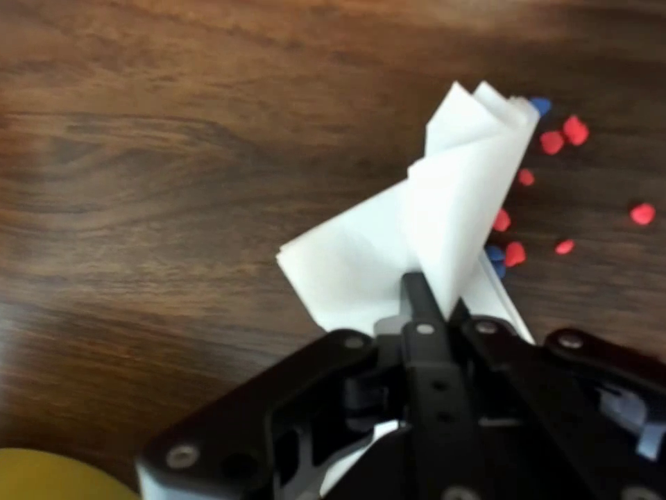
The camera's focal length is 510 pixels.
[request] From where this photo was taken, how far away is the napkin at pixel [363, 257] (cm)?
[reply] I'd estimate 16.4 centimeters.
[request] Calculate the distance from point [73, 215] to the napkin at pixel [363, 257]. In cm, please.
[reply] The distance is about 10.2 centimeters.
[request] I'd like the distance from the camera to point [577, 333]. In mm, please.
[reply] Approximately 122 millimeters.
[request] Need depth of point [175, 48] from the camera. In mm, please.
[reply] 151 millimeters, roughly.
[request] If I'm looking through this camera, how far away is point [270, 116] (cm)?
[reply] Estimated at 15.5 centimeters.
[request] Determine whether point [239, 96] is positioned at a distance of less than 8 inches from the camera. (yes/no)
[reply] yes
